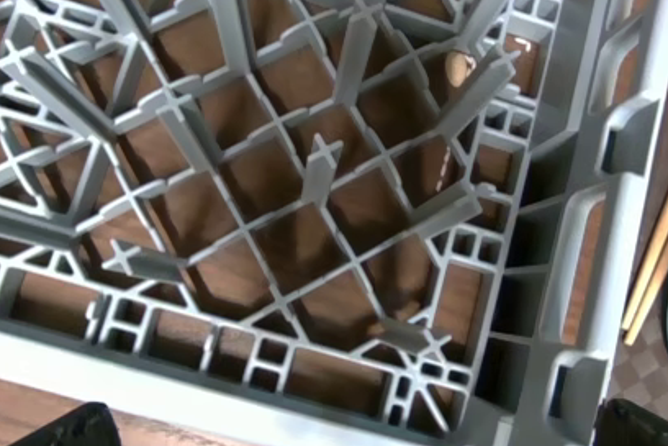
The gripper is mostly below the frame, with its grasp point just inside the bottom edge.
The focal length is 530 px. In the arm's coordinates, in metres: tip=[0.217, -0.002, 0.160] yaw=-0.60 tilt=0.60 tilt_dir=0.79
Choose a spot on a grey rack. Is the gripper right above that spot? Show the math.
Grey rack: at (318, 192)
Going straight down, the gripper lands at: (306, 354)
Offset right in the picture ≈ 0.002 m
Offset up in the picture ≈ 0.074 m
Picture right, in the arm's axes = (cos(yaw), sin(yaw)) = (cos(-0.60), sin(-0.60)) = (0.825, -0.565)
Picture up, in the arm's axes = (-sin(yaw), cos(yaw)) = (0.565, 0.825)
Move = offset right × picture right + offset up × picture up = 0.002 × (0.825, -0.565) + 0.074 × (0.565, 0.825) = (0.043, 0.060) m
New position = tip + move = (0.217, -0.002) + (0.043, 0.060) = (0.260, 0.058) m
Length of the move = √(0.043² + 0.060²) = 0.074 m
Lined up (within 0.02 m)? 0.074 ≥ 0.02, so no
